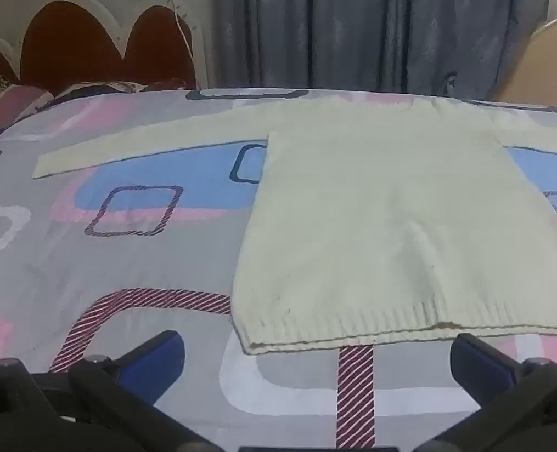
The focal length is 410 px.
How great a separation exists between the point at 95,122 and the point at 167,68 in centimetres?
100.3

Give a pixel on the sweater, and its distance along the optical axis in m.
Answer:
(401, 229), 0.381 m

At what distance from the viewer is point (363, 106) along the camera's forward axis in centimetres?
67.2

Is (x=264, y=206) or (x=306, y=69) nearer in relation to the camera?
(x=264, y=206)

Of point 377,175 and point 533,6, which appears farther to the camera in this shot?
point 533,6

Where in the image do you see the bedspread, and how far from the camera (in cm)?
(28, 251), 37.9 cm

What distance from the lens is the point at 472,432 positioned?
0.200 feet

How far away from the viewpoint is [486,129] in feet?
1.915

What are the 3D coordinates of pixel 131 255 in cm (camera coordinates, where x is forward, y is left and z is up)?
(37.3, 14.2, -2.8)

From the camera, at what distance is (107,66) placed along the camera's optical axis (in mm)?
1555

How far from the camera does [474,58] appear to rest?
130.0 centimetres

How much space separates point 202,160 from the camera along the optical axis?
53.2 centimetres

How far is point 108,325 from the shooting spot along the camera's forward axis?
30.0 centimetres

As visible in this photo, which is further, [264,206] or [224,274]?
[264,206]

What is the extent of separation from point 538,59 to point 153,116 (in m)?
1.469

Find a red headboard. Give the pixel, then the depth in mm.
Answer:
(99, 43), 1509 mm

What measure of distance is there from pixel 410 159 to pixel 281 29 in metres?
1.116

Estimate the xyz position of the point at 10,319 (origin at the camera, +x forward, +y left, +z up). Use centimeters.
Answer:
(30.1, 24.6, -8.1)

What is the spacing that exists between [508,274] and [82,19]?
183.4 cm

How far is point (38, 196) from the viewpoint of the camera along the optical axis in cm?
47.4
